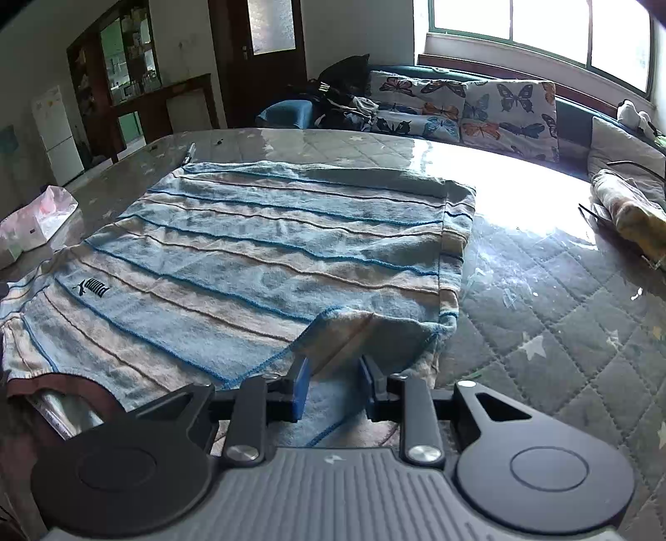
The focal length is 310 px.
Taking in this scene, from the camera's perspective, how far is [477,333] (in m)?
0.195

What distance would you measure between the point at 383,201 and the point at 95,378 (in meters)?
0.315

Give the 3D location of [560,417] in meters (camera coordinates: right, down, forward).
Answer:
(0.143, 0.079, 0.141)

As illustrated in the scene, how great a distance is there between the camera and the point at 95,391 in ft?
0.540

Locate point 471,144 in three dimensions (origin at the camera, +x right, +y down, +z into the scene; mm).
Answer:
(745, -766, 1396)

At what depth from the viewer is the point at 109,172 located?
560mm

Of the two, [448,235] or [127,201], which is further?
[127,201]

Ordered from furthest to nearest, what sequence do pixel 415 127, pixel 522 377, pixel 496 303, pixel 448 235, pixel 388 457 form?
pixel 415 127 → pixel 448 235 → pixel 496 303 → pixel 522 377 → pixel 388 457

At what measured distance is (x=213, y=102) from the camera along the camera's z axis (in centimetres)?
227.0

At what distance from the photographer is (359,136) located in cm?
50.0

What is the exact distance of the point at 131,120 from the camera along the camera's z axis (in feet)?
10.758

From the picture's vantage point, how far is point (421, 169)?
1.268 ft

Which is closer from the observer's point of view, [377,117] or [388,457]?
[388,457]

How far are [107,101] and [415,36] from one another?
3929mm

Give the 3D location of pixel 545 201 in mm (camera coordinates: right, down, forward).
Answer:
(278, -114, 322)

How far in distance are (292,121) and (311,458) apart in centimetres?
152.6

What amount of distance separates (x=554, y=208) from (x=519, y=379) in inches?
10.69

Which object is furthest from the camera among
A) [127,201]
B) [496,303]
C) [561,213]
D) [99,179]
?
[99,179]

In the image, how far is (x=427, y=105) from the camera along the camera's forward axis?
1474 mm

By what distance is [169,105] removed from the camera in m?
2.405

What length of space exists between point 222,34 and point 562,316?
2945 millimetres

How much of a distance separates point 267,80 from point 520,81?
1.934 metres

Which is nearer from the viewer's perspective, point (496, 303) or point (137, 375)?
point (137, 375)
